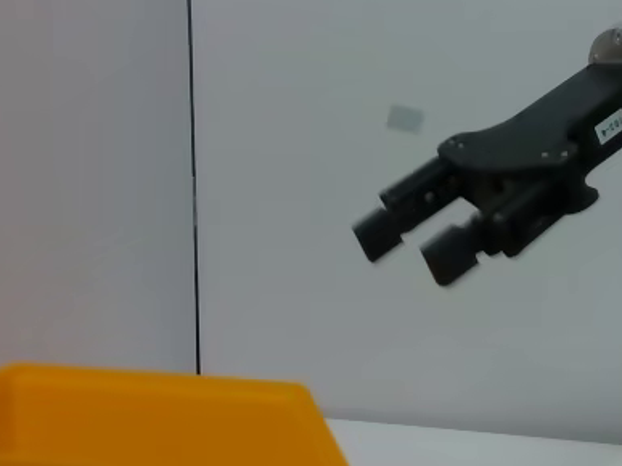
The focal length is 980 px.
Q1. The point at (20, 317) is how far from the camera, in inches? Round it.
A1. Approx. 27 inches

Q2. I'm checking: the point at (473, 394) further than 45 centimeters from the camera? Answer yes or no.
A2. Yes

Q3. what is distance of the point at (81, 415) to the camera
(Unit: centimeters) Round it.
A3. Approx. 56 centimeters

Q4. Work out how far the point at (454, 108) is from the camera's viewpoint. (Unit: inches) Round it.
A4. Approx. 32 inches

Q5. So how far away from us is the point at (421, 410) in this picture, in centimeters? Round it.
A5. Approx. 85 centimeters

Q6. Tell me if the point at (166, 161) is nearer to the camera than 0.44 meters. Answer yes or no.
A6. No

